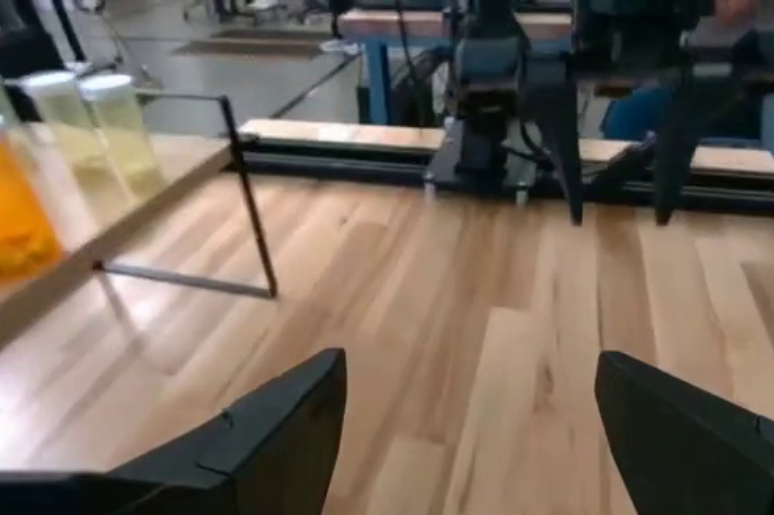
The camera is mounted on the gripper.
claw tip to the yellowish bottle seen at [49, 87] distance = 12.8 in
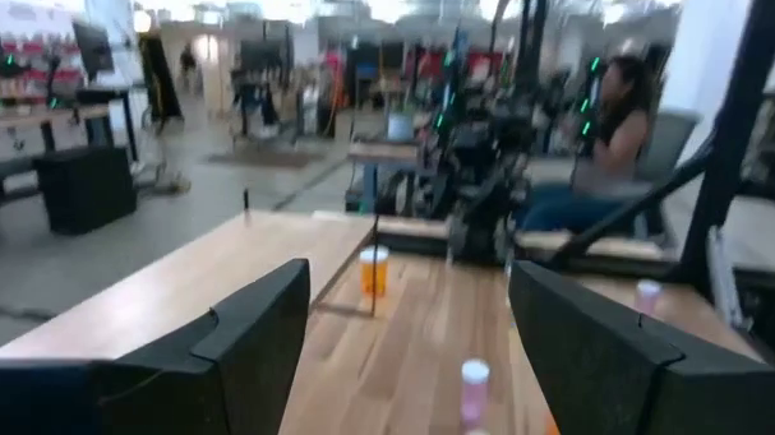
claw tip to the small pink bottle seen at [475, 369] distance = 13.7 in
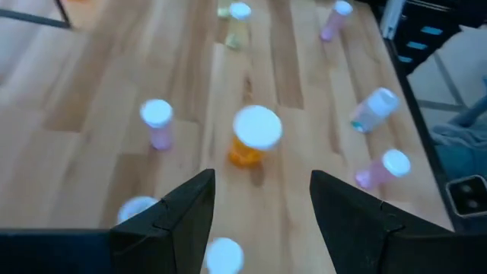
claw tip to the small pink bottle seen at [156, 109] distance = 6.0 in
